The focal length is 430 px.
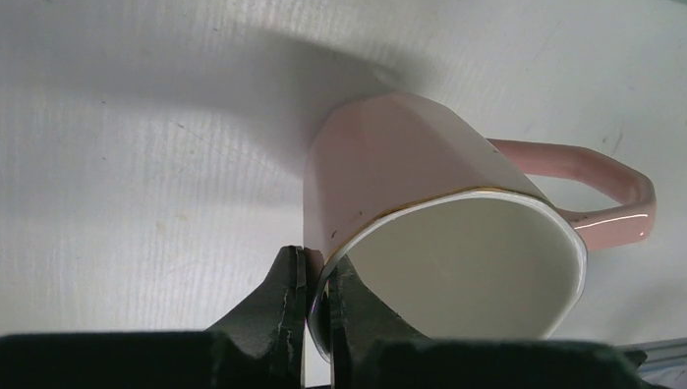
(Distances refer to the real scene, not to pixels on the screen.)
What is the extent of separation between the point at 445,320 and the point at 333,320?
0.296 ft

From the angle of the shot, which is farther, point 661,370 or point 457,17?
point 661,370

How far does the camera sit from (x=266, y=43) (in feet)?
0.59

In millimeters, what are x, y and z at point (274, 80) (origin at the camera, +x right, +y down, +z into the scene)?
(-31, -51, 190)

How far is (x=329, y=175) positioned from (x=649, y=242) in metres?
0.41

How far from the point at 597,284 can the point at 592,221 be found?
0.34 meters

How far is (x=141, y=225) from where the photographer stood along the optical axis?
0.20 m

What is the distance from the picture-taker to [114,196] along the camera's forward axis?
18.7cm

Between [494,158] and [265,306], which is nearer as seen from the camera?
[265,306]

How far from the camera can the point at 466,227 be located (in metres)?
0.17

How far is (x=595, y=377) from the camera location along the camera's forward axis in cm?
3.1

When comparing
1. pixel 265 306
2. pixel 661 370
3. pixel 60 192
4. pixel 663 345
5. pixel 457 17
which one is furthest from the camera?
pixel 661 370

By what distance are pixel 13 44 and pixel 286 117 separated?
10.7 centimetres

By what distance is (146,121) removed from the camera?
0.18 meters

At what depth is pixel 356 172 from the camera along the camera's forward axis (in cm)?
13.2

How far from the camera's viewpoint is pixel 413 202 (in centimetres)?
10.4

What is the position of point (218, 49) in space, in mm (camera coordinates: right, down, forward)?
(-51, -60, 174)
